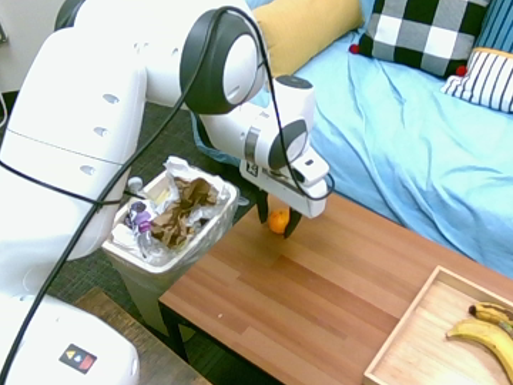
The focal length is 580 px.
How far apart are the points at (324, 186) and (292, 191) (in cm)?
6.4
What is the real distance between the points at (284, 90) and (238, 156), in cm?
13.6
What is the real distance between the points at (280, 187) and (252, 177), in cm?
7.3
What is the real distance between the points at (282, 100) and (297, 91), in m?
0.029
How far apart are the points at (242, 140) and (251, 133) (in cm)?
1.9
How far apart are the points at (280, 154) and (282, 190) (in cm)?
19.3
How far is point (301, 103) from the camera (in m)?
0.985
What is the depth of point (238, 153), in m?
0.979
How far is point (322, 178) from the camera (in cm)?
109.6
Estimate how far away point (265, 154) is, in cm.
95.5
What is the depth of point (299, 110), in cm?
98.4
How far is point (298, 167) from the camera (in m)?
1.062
